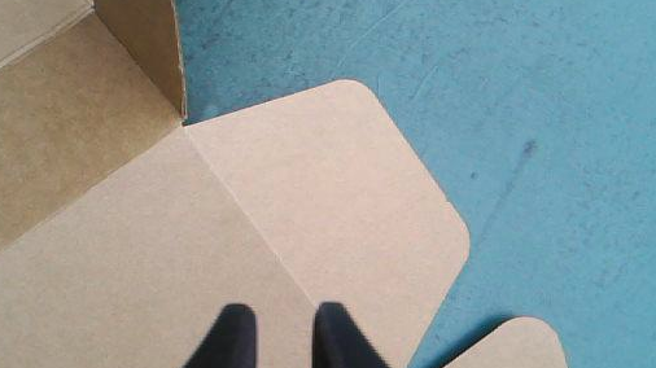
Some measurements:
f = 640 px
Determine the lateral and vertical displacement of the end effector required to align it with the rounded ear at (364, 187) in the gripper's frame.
0.050 metres to the right, 0.058 metres down.
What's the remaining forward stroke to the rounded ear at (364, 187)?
~0.234 metres.
